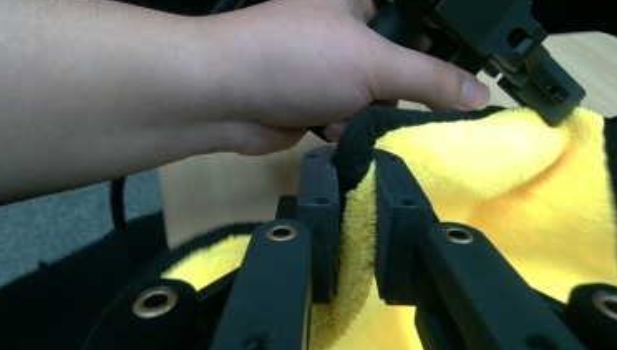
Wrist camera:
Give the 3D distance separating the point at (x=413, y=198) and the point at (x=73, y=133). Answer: Approximately 14.9 centimeters.
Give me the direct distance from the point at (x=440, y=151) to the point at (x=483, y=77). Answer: Approximately 24.5 centimeters.
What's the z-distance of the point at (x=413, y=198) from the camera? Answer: Approximately 8.2 centimeters.
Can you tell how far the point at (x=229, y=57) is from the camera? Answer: Approximately 16.3 centimeters.
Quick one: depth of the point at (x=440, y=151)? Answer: Approximately 17.1 centimeters.
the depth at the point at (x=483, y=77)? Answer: Approximately 36.5 centimeters.
